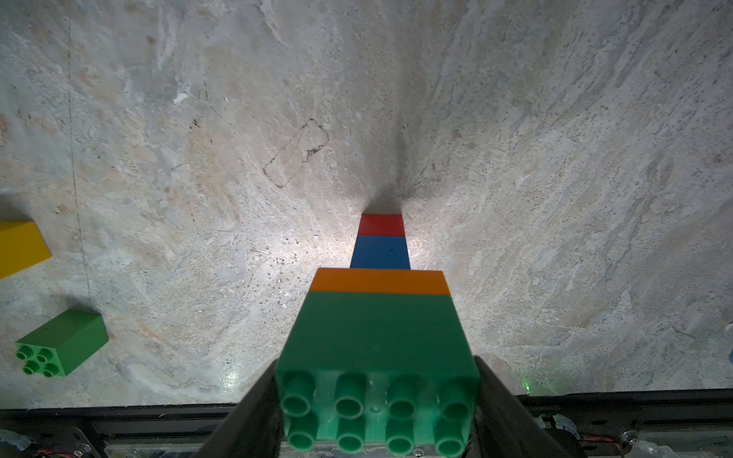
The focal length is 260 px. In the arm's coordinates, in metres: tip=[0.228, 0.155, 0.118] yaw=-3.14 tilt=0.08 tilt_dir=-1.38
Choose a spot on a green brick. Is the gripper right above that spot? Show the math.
Green brick: pixel (379, 337)
Where the gripper would land: (374, 373)
Gap right in the picture ≈ 0.002 m
Gap up in the picture ≈ 0.017 m
Picture right, in the arm's axes = (cos(yaw), sin(yaw)) = (cos(-3.14), sin(-3.14)) = (-1.000, -0.002)
Picture up, in the arm's axes = (-sin(yaw), cos(yaw)) = (0.002, -1.000)
Move = gap right × picture right + gap up × picture up = 0.002 × (-1.000, -0.002) + 0.017 × (0.002, -1.000) = (-0.002, -0.017) m
Target = tip + move = (0.228, 0.155) + (-0.002, -0.017) = (0.226, 0.138) m
Length of the move = √((-0.002)² + (-0.017)²) = 0.017 m
Lined up (within 0.02 m)? 0.017 < 0.02, so yes
